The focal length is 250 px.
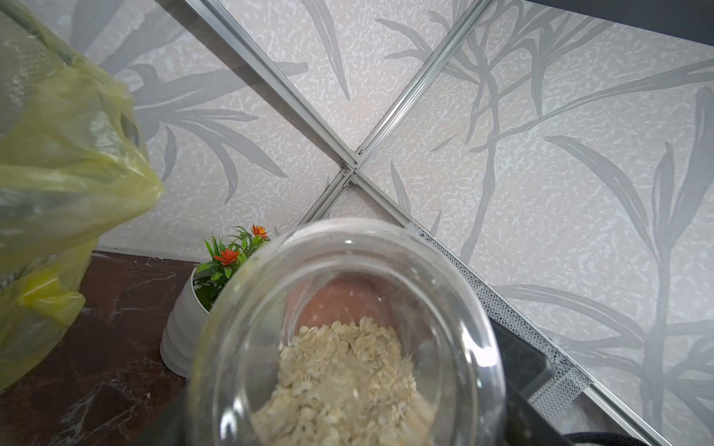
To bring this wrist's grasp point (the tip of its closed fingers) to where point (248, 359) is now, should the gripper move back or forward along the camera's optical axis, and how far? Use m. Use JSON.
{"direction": "back", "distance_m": 0.028}

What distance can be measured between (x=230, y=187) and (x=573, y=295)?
69.9 centimetres

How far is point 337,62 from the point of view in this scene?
0.514 m

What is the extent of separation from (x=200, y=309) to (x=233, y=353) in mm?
299

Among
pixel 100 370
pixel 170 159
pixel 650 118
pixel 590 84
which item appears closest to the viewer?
pixel 100 370

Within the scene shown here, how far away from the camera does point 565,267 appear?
1.563 feet

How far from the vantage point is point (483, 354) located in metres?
0.066

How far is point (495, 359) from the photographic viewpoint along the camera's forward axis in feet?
0.215

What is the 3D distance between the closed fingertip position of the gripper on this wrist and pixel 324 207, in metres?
0.643

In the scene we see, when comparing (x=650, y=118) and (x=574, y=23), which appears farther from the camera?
(x=574, y=23)

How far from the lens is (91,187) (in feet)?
0.312

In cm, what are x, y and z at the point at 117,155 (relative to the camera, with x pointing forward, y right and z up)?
(10.4, -9.9, 2.6)

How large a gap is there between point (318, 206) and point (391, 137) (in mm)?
275

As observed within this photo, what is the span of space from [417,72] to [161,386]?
793mm

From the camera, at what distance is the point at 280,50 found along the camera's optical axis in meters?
0.433

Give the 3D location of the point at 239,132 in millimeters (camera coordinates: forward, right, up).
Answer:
(473, -220, 158)

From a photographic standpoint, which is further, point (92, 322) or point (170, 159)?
point (170, 159)

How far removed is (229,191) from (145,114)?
19.1 cm

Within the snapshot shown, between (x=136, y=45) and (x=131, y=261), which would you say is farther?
(x=131, y=261)

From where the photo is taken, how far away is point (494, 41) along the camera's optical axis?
2.074ft

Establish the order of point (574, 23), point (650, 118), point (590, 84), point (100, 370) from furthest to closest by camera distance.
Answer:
1. point (574, 23)
2. point (590, 84)
3. point (650, 118)
4. point (100, 370)

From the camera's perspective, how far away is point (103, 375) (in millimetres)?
289

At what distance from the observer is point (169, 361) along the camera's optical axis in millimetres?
337

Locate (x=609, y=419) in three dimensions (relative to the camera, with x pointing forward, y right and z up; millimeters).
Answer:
(402, 410, -299)

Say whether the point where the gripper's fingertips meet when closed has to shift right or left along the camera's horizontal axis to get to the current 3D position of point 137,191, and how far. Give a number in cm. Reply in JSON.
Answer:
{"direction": "left", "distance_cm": 9.6}

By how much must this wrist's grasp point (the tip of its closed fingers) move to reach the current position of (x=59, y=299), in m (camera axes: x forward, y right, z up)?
(0.046, -0.167, 0.010)

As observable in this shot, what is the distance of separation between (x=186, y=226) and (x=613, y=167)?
2.790 ft
